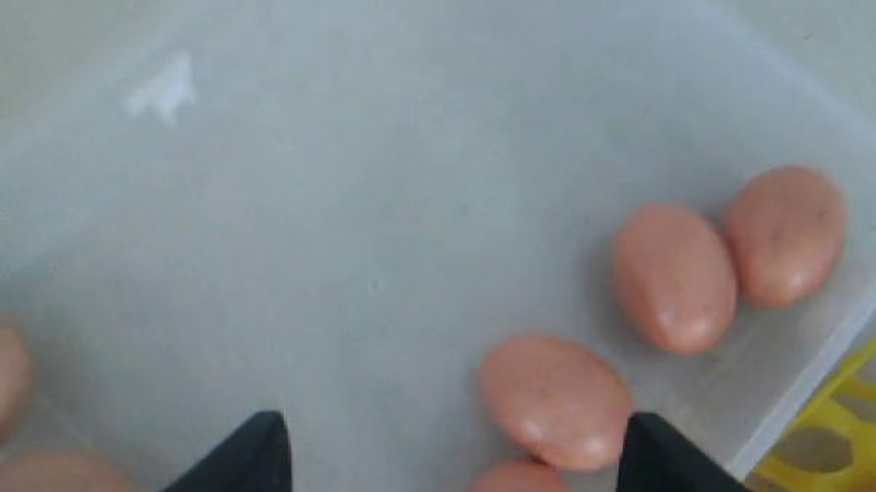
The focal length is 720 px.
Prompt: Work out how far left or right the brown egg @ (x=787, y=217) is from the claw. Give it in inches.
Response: right 4.5 in

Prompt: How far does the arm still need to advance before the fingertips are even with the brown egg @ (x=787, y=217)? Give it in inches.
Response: approximately 5.4 in

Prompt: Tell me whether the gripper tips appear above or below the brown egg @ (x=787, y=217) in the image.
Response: below

